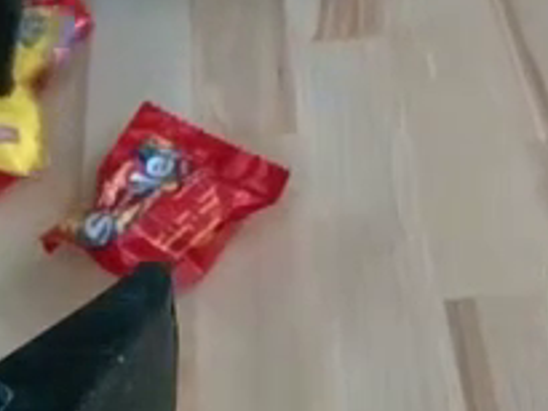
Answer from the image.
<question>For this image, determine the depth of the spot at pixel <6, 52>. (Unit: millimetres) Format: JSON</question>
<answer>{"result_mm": 305}</answer>
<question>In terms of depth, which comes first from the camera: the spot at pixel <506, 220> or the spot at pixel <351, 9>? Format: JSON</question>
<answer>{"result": "spot at pixel <506, 220>"}</answer>
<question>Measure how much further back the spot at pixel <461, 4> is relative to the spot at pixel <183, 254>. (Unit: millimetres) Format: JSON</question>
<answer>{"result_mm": 74}</answer>
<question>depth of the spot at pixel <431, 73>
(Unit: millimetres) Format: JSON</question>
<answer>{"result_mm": 364}</answer>
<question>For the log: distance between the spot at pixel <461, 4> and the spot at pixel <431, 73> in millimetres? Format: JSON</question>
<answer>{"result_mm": 44}</answer>
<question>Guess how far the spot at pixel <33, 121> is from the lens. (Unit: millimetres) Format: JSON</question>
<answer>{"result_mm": 329}</answer>
